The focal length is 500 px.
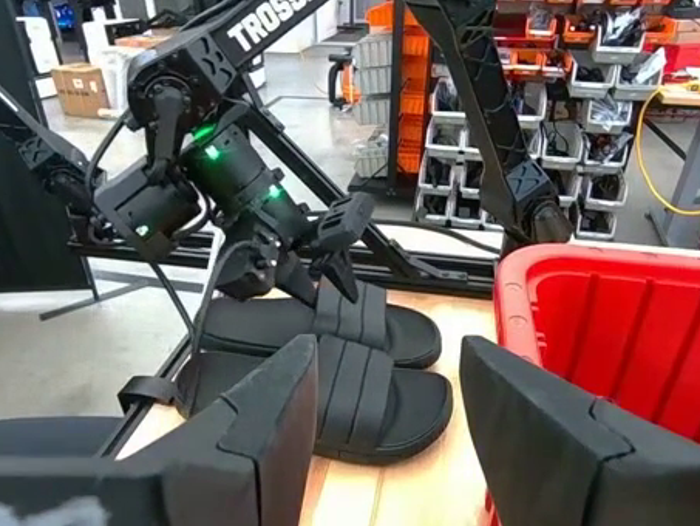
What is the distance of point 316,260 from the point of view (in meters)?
0.464

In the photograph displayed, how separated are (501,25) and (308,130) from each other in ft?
6.895

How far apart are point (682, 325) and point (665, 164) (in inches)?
130.16

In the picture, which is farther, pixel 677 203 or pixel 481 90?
pixel 677 203

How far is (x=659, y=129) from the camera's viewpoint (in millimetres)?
3533

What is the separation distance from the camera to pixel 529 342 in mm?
250

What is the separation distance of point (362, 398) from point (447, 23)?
32.5 centimetres

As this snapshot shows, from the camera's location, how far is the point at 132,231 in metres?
0.411

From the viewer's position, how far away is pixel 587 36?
1828 mm

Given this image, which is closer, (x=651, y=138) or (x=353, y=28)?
(x=651, y=138)

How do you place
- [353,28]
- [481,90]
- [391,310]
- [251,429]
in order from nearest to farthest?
[251,429]
[481,90]
[391,310]
[353,28]

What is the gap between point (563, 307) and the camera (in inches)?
12.84

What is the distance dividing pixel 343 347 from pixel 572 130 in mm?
1931

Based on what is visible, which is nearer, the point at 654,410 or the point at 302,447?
the point at 302,447

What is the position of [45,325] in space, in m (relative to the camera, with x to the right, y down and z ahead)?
(-1.186, 0.243, 1.903)

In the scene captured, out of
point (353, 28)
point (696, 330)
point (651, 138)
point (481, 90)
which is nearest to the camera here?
point (696, 330)

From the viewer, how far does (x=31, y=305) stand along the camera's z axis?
202.4 centimetres

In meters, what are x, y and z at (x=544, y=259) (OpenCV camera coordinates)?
(0.122, -0.002, 0.316)

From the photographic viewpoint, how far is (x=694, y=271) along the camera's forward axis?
30.0cm

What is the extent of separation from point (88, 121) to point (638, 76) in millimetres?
3802

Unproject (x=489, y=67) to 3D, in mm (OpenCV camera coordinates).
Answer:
(127, -180, 463)

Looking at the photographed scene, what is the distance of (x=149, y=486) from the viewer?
34mm

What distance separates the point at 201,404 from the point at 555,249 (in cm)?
32.6
